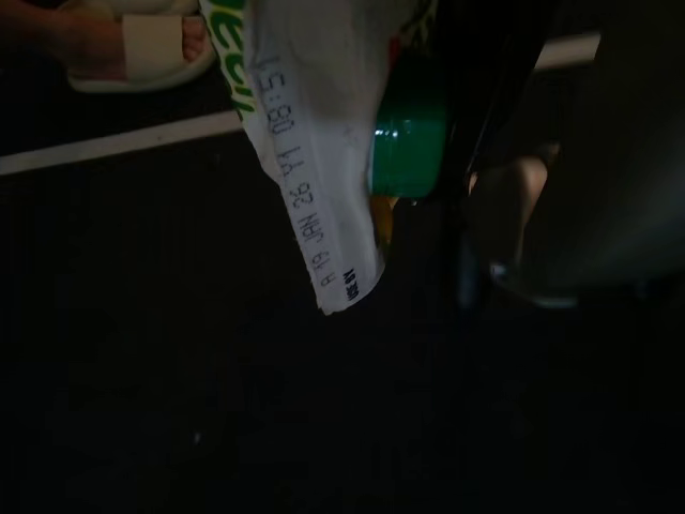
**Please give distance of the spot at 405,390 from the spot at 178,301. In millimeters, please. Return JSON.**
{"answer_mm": 288}

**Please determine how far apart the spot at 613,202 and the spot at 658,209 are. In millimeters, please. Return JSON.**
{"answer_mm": 15}

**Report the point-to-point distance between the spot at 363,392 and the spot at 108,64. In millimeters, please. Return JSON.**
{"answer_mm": 511}

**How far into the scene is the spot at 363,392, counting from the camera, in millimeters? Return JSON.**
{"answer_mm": 505}

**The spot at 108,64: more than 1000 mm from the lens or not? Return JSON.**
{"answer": false}

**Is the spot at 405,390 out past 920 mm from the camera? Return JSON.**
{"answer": false}

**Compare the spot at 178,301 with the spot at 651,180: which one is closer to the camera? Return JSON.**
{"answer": "spot at 651,180"}

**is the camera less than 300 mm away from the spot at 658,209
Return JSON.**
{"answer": true}

